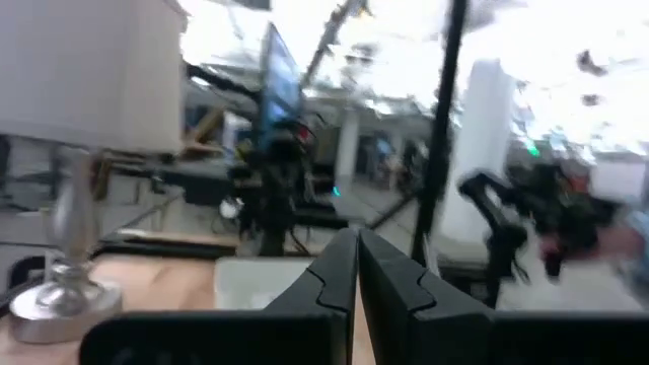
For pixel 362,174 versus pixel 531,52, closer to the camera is pixel 531,52.
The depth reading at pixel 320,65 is fifteen feet.
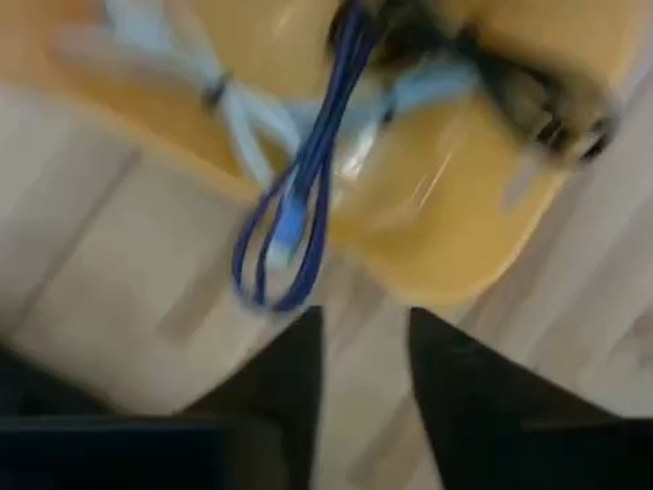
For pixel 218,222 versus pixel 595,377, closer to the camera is pixel 218,222.
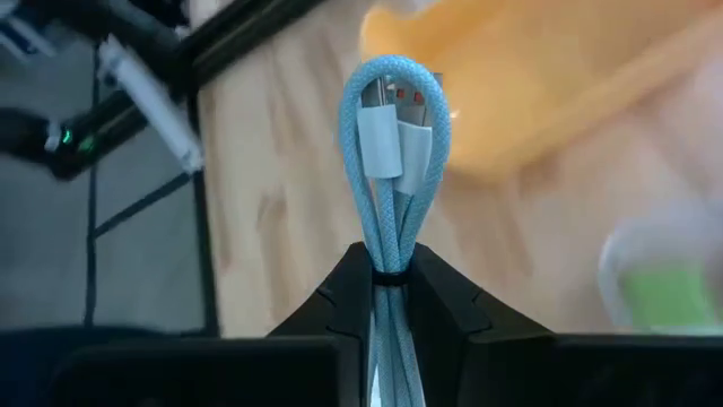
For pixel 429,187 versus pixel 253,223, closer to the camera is pixel 429,187.
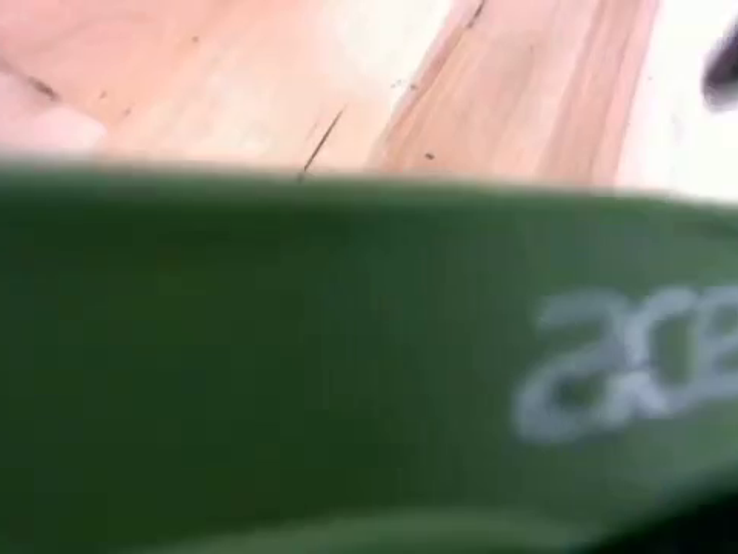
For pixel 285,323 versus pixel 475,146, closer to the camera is pixel 285,323.
